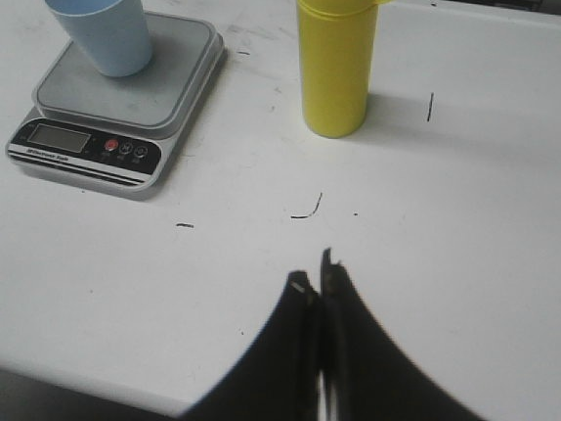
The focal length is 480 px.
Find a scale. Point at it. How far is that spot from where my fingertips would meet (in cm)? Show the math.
Where the fingertips would meet: pixel (322, 306), depth ≈ 11.7 cm
Scale: pixel (99, 132), depth ≈ 44.3 cm
Forward = object depth - fingertip depth = 44.3 - 11.7 = 32.6 cm
Right of the fingertips ≈ -19.6 cm
Down from the fingertips ≈ -7.0 cm
Straight-line distance = √(forward² + right² + down²) = √(32.6² + (-19.6)² + (-7.0)²) = 38.7 cm
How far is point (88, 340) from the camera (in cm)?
36.5
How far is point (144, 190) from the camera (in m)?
0.433
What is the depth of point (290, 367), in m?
0.073
